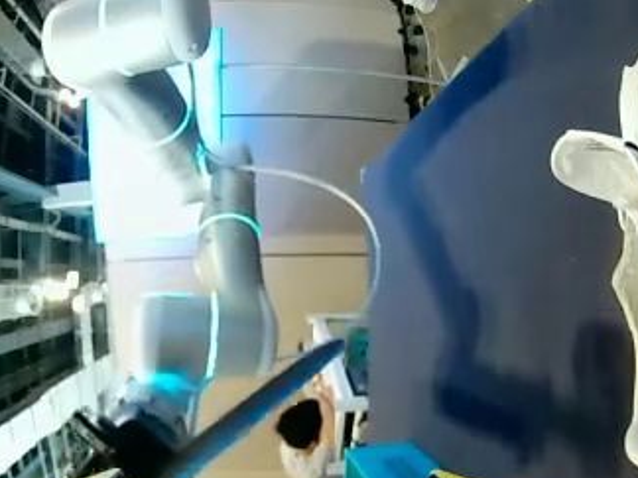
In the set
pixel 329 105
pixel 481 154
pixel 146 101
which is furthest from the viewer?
pixel 329 105

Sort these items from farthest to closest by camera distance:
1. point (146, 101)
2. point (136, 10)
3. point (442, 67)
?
1. point (442, 67)
2. point (146, 101)
3. point (136, 10)

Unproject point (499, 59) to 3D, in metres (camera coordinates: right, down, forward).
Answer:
(0.244, -0.252, 0.493)

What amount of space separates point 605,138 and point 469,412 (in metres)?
0.511

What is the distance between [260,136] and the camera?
2.250m

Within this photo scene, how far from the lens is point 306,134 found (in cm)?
230.1

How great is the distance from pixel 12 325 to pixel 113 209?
4.357m

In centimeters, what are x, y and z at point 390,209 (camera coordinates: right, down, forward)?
(16.2, -6.9, 93.5)

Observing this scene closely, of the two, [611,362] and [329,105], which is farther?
[329,105]

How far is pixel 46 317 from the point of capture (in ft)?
17.492

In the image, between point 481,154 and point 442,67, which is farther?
point 442,67

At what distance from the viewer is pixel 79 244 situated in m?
6.149

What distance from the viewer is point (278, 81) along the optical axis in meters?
2.275

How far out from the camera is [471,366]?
1.872 feet

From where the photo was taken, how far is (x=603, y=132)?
1.078ft

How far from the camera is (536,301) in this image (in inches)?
17.19

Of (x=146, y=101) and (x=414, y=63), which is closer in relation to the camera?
(x=146, y=101)

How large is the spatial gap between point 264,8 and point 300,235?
4.738 feet

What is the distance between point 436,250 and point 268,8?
2213mm

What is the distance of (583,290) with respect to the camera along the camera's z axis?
36.1 cm

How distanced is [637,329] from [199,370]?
1.397 feet

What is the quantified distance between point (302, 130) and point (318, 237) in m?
0.620

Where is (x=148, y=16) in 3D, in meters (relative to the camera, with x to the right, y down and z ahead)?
(-0.165, -0.241, 0.364)
